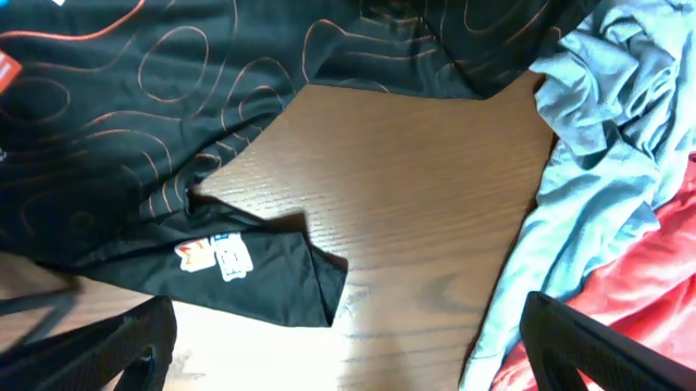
Query: For alignment with the blue-grey garment at pixel (588, 152), is a left correction of the hand required? (yes/no)
Result: No.
Query: Would the blue-grey garment at pixel (588, 152) remain out ahead of the end effector after it moves 30 cm forward? (yes/no)
Result: No.
Query: In this picture, the red garment at pixel (653, 293) is left of the gripper or right? Answer in a sentence.
Result: I'm going with right.
Query: Given the gripper's current pointing direction, how far ahead of the fingertips is the red garment at pixel (653, 293)? Answer in a sentence.
Result: I'd say 16.9 cm.
